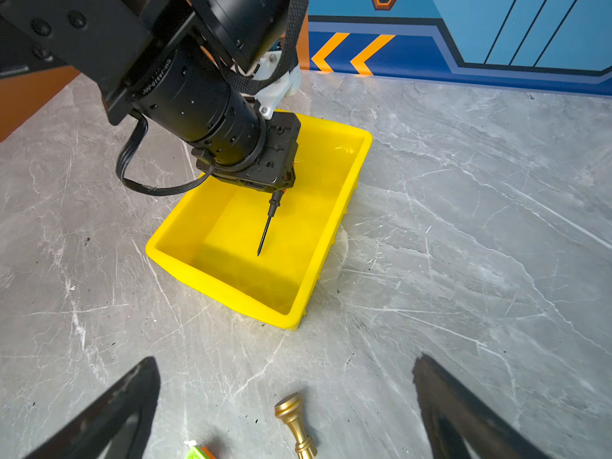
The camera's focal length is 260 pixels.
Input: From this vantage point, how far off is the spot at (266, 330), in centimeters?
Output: I'd say 28.8cm.
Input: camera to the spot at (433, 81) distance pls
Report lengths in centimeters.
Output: 50.7cm or so.
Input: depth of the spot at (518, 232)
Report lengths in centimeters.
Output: Roughly 33.0cm from the viewpoint.
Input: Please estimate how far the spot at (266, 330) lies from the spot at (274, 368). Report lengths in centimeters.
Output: Somewhere around 3.7cm.
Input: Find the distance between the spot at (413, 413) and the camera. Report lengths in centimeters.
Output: 24.9cm from the camera.
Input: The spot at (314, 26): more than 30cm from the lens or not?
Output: Yes
